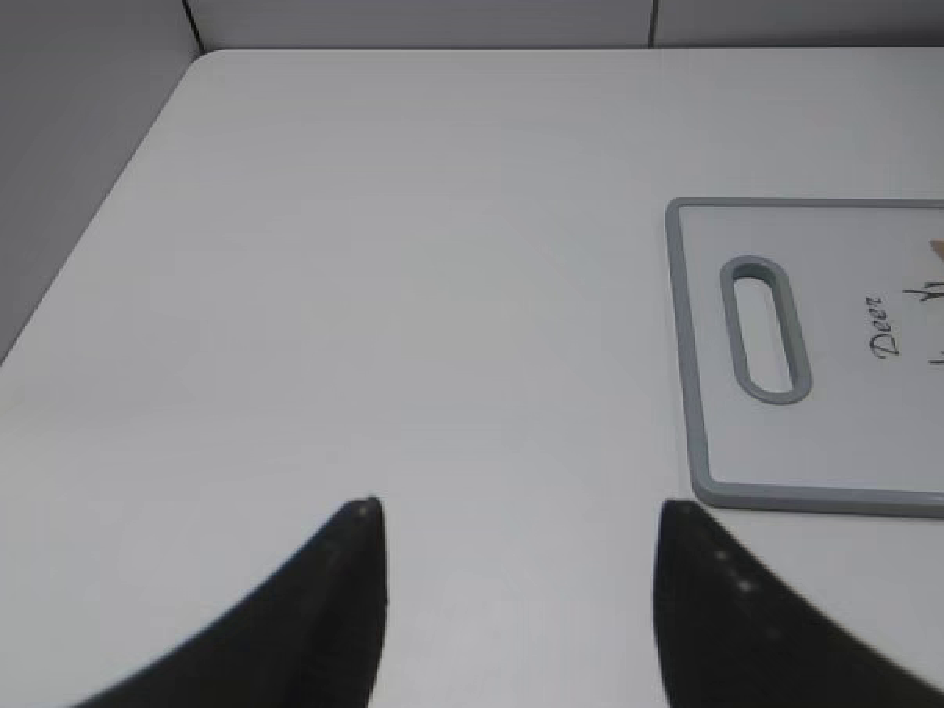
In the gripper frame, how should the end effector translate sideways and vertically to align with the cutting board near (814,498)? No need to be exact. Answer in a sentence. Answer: The alignment correction needed for the cutting board near (814,498) in the gripper frame is 14 centimeters to the right and 12 centimeters down.
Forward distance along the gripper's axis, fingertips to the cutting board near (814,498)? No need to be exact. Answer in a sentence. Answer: Projected onto the approach axis, the distance from the fingertips to the cutting board near (814,498) comes to 22 centimeters.
